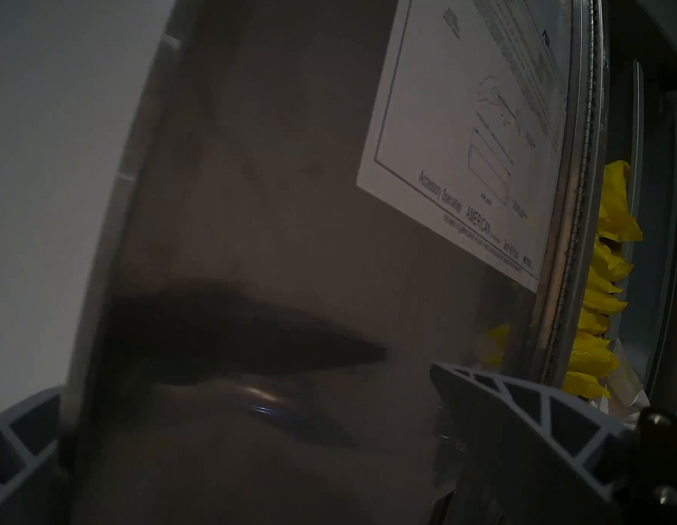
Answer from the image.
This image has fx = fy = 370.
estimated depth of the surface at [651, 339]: 38 cm
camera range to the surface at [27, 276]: 13 cm
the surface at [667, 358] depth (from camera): 39 cm
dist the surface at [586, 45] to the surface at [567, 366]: 27 cm
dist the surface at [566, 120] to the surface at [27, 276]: 36 cm
